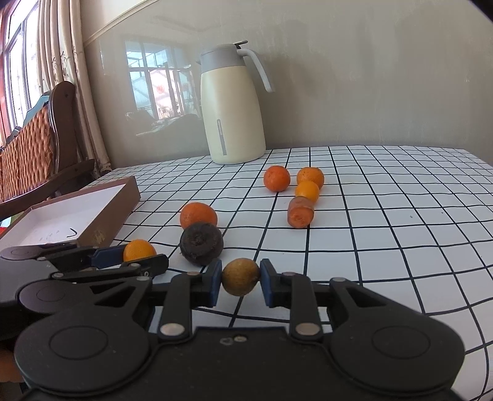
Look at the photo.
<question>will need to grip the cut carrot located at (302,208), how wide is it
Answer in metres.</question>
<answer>0.028 meters</answer>
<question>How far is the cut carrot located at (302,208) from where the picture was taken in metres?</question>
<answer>0.230 meters</answer>
